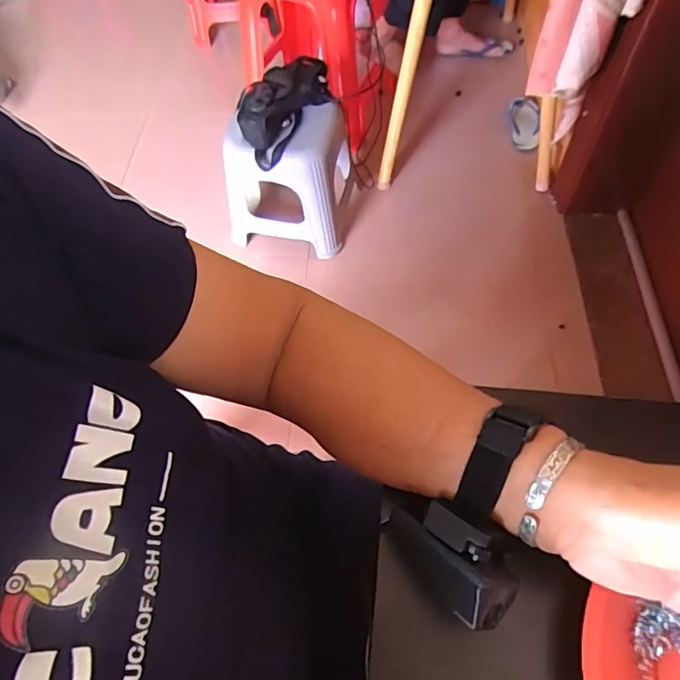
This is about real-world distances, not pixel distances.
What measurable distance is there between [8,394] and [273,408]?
0.635 ft

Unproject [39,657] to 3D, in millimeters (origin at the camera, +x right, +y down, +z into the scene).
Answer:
(-115, 122, 195)

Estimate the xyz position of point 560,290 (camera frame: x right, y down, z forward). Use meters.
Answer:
(0.585, -0.131, 1.353)

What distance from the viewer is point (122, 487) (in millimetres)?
231

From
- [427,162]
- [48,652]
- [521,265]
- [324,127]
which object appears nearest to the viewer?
[48,652]

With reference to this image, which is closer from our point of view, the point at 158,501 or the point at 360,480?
the point at 158,501

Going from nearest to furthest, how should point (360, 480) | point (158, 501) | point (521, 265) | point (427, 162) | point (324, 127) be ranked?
point (158, 501) → point (360, 480) → point (324, 127) → point (521, 265) → point (427, 162)

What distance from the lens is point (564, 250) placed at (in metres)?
1.40

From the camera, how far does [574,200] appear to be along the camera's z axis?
4.732 ft

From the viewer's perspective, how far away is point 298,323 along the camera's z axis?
33.6 cm

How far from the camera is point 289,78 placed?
3.917 ft

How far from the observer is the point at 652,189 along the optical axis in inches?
51.01

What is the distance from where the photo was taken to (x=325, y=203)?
1.26m

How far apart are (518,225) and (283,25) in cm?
100.8

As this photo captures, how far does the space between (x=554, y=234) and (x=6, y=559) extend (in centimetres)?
147.9

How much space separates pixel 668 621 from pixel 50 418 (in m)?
0.33

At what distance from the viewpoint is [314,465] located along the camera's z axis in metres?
0.51

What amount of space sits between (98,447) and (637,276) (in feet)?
4.64

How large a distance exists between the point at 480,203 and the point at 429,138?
0.35 metres

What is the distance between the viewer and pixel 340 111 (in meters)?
1.24

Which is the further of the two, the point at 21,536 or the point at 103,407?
the point at 103,407

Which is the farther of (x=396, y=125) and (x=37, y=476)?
(x=396, y=125)

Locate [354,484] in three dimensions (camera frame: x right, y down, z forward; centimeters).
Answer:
(1.4, 14.0, 49.4)
